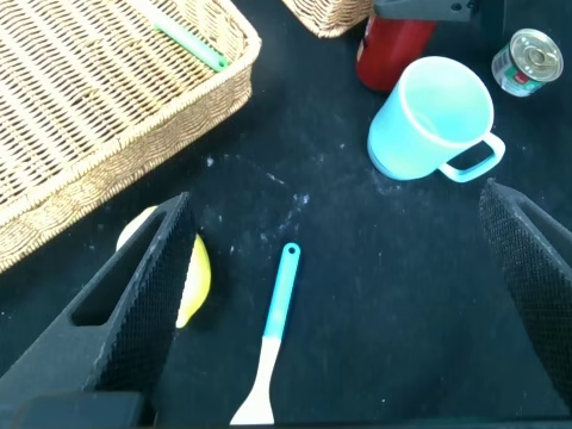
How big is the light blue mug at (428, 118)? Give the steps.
True span: about 9.4 cm
Endpoints: (375, 116), (492, 121)
Apparent span = sqrt((492 - 375)^2 + (121 - 116)^2) = 117 px
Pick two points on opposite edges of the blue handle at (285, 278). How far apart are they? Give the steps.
True span: about 7.6 cm
Endpoints: (272, 337), (293, 243)
Apparent span = sqrt((293 - 272)^2 + (337 - 243)^2) = 96 px
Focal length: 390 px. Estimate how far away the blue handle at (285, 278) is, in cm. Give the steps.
Depth = focal length * true span / apparent span = 390 * 7.6 / 96 = 30.9 cm
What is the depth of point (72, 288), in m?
0.290
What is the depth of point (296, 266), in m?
0.315
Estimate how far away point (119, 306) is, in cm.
7.8
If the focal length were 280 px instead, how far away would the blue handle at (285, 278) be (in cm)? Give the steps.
Depth = focal length * true span / apparent span = 280 * 7.6 / 96 = 22.2 cm
